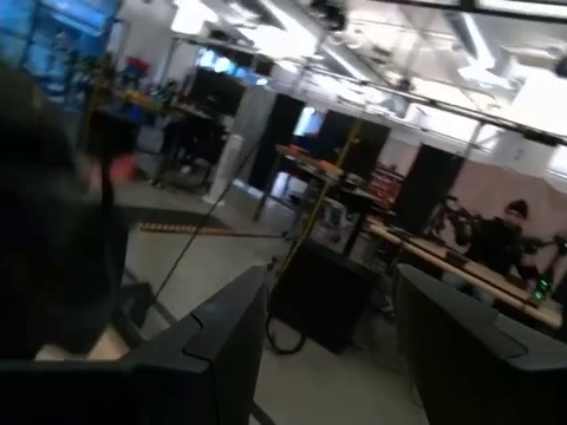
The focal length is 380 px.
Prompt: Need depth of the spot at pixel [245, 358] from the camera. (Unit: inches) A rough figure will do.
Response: Roughly 3 in.

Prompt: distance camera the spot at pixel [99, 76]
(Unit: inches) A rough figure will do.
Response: The depth is 187 in.

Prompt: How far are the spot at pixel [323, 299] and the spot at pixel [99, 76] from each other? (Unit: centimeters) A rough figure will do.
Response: Best guess: 407 cm.

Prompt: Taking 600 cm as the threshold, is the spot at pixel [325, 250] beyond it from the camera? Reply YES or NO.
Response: NO

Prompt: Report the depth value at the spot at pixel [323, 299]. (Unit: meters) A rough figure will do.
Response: Approximately 2.47 m.

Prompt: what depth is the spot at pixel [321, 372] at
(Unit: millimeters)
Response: I'd estimate 2223 mm.

